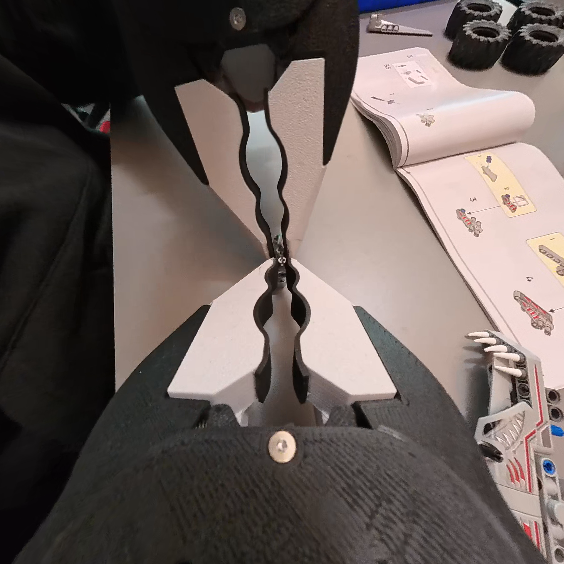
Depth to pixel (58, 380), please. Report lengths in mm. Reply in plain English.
It's about 141 millimetres away.
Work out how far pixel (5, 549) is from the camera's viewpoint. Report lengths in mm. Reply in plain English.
Estimated at 186 millimetres.
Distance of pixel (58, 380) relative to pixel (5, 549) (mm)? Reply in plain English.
Somewhere around 180 millimetres.
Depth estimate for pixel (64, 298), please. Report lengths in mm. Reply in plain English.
Roughly 148 millimetres from the viewpoint.
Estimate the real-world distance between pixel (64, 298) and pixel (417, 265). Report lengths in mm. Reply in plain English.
Roughly 241 millimetres in a straight line.
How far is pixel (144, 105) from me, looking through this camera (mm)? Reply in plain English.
270 millimetres.
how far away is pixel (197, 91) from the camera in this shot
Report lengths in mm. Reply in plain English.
The depth is 102 millimetres.
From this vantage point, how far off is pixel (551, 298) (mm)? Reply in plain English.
It's 165 millimetres away.
